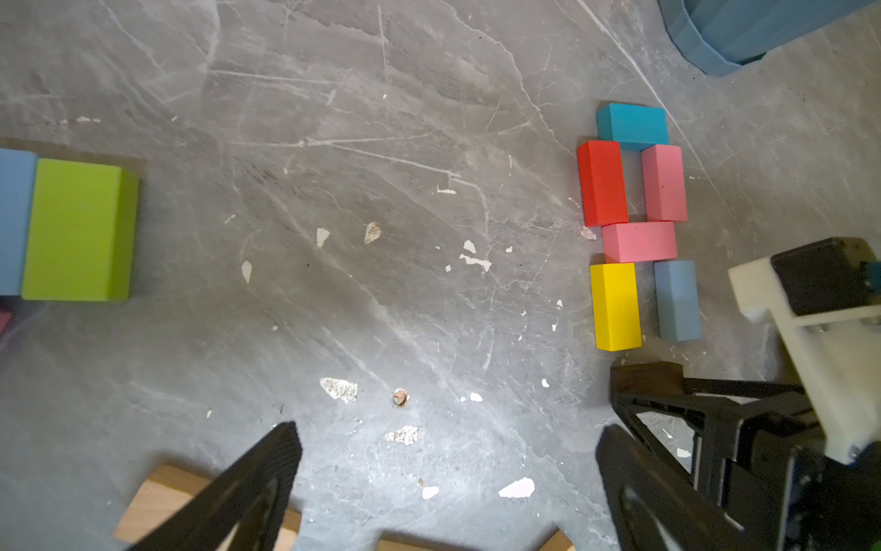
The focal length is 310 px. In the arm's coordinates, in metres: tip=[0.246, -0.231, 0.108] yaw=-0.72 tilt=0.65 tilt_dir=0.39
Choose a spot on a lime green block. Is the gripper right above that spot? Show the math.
Lime green block: at (80, 236)
Going straight down, the gripper lands at: (391, 370)
Error right in the image ≈ -0.145 m
Error up in the image ≈ 0.068 m
Image right, in the arm's axes = (cos(yaw), sin(yaw)) = (cos(-0.72), sin(-0.72)) = (0.752, -0.659)
Image up, in the arm's axes = (-sin(yaw), cos(yaw)) = (0.659, 0.752)
Move = error right * image right + error up * image up = -0.145 * (0.752, -0.659) + 0.068 * (0.659, 0.752) = (-0.064, 0.147) m
Target = tip + move = (0.246, -0.231) + (-0.064, 0.147) = (0.182, -0.084) m
Length of the move = sqrt((-0.064)^2 + 0.147^2) = 0.160 m
Lined up (within 0.02 m)? 0.160 >= 0.02, so no
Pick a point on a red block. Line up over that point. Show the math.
Red block: at (601, 171)
Going straight down, the gripper lands at: (391, 370)
Error right in the image ≈ 0.156 m
Error up in the image ≈ 0.133 m
Image right, in the arm's axes = (cos(yaw), sin(yaw)) = (cos(-0.72), sin(-0.72)) = (0.752, -0.659)
Image up, in the arm's axes = (-sin(yaw), cos(yaw)) = (0.659, 0.752)
Move = error right * image right + error up * image up = 0.156 * (0.752, -0.659) + 0.133 * (0.659, 0.752) = (0.205, -0.003) m
Target = tip + move = (0.246, -0.231) + (0.205, -0.003) = (0.451, -0.234) m
Length of the move = sqrt(0.205^2 + (-0.003)^2) = 0.205 m
Lined up to begin with (within 0.02 m)? 0.205 >= 0.02, so no
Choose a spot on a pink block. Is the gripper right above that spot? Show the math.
Pink block: at (662, 157)
Going straight down, the gripper lands at: (391, 370)
Error right in the image ≈ 0.220 m
Error up in the image ≈ 0.151 m
Image right, in the arm's axes = (cos(yaw), sin(yaw)) = (cos(-0.72), sin(-0.72)) = (0.752, -0.659)
Image up, in the arm's axes = (-sin(yaw), cos(yaw)) = (0.659, 0.752)
Move = error right * image right + error up * image up = 0.220 * (0.752, -0.659) + 0.151 * (0.659, 0.752) = (0.265, -0.031) m
Target = tip + move = (0.246, -0.231) + (0.265, -0.031) = (0.511, -0.262) m
Length of the move = sqrt(0.265^2 + (-0.031)^2) = 0.267 m
Lined up (within 0.02 m)? 0.267 >= 0.02, so no
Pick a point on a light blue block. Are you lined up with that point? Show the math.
Light blue block: at (631, 125)
Going straight down, the gripper lands at: (391, 370)
Error right in the image ≈ 0.188 m
Error up in the image ≈ 0.173 m
Image right, in the arm's axes = (cos(yaw), sin(yaw)) = (cos(-0.72), sin(-0.72)) = (0.752, -0.659)
Image up, in the arm's axes = (-sin(yaw), cos(yaw)) = (0.659, 0.752)
Move = error right * image right + error up * image up = 0.188 * (0.752, -0.659) + 0.173 * (0.659, 0.752) = (0.255, 0.006) m
Target = tip + move = (0.246, -0.231) + (0.255, 0.006) = (0.501, -0.225) m
Length of the move = sqrt(0.255^2 + 0.006^2) = 0.255 m
Lined up (within 0.02 m)? 0.255 >= 0.02, so no
